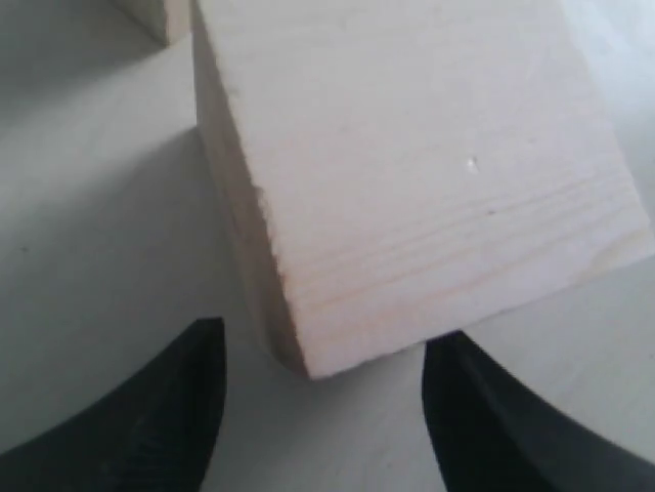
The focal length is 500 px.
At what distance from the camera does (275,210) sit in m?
0.084

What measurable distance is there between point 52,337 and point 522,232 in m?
0.129

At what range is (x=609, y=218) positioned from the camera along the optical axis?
10.0 centimetres

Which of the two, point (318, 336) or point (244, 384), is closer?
point (318, 336)

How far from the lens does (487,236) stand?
0.304ft

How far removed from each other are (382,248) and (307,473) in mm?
100

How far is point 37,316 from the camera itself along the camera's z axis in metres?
0.145

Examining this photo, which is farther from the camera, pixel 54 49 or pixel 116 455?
pixel 54 49

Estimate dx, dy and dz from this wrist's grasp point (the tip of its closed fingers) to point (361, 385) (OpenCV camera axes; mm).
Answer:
(10, 21, 44)

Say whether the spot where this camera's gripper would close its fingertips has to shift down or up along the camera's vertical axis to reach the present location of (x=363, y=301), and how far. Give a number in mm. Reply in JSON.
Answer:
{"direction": "up", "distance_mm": 19}

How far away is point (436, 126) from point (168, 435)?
0.231 feet

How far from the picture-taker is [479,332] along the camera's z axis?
6.97 inches

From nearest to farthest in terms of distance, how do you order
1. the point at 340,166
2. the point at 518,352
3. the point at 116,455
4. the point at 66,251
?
the point at 116,455, the point at 340,166, the point at 66,251, the point at 518,352

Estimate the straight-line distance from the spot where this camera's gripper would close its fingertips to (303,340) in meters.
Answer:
0.041

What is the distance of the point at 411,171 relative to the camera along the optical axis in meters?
0.091

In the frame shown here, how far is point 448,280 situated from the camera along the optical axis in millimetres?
89

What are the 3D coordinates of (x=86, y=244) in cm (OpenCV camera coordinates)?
(-7.2, 0.6, 15.2)

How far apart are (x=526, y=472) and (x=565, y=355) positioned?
0.432 ft

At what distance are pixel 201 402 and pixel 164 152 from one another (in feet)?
0.295

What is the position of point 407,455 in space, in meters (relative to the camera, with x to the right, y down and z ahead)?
(0.026, 0.075, 0.163)

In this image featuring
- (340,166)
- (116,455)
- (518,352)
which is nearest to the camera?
(116,455)

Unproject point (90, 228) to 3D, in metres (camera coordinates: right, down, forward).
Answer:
(-0.071, 0.001, 0.153)

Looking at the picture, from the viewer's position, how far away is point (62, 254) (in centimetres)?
15.0

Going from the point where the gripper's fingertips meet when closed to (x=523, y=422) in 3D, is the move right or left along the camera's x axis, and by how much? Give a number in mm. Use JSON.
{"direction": "right", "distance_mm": 28}

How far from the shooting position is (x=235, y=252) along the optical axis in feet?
0.525
